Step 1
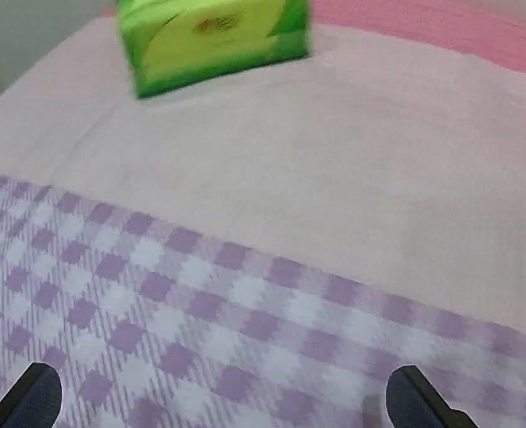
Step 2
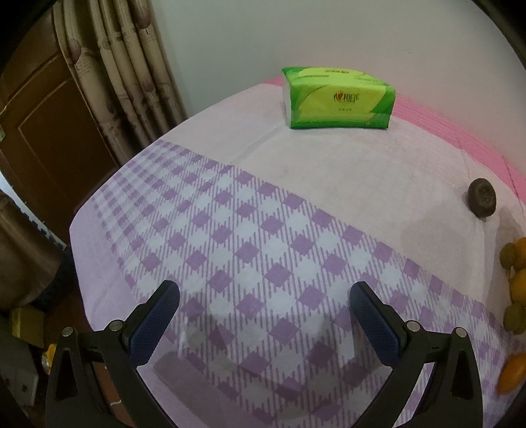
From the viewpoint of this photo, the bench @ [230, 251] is 138 mm away.
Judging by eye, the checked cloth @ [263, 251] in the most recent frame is 135 mm from the camera.
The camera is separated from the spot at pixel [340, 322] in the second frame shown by 102 mm.
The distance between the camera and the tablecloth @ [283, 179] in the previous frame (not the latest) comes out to 199 mm.
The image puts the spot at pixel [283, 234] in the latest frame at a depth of 140 mm.
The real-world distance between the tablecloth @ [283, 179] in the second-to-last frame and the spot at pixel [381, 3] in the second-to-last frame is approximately 275 mm.
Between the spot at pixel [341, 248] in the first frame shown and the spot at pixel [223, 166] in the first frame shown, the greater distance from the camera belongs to the spot at pixel [223, 166] in the first frame shown.
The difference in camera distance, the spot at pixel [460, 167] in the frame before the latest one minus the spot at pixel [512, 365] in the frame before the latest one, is 68 mm.
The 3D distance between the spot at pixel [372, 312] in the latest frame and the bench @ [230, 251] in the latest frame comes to 98 mm.
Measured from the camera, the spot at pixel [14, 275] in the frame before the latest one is 172 mm away.
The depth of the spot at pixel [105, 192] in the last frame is 211 mm.
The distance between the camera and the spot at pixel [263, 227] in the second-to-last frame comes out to 181 mm.
